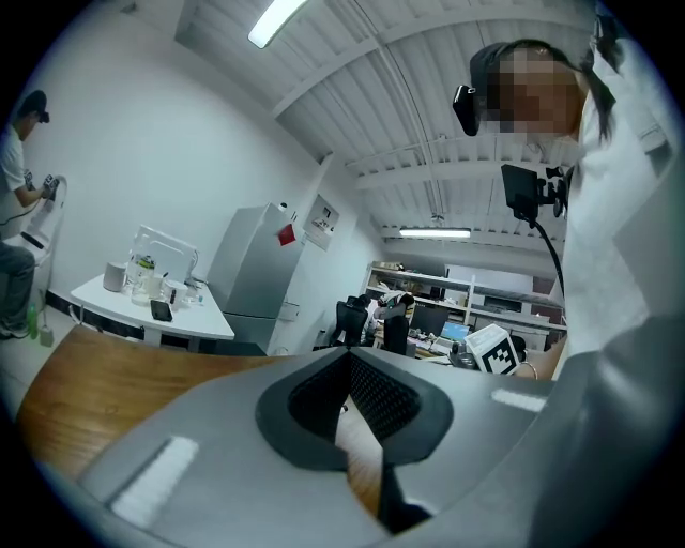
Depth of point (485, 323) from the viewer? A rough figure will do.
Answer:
Maybe 121 inches.
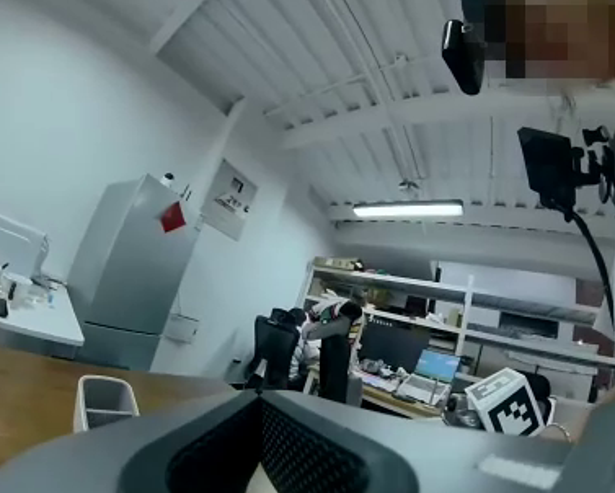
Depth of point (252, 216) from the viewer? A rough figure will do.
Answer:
Maybe 92 inches.
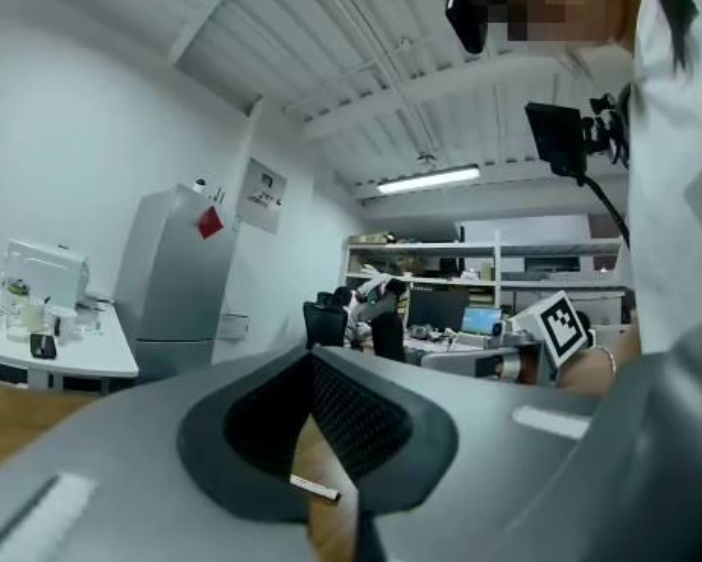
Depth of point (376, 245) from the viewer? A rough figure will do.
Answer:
Maybe 126 inches.
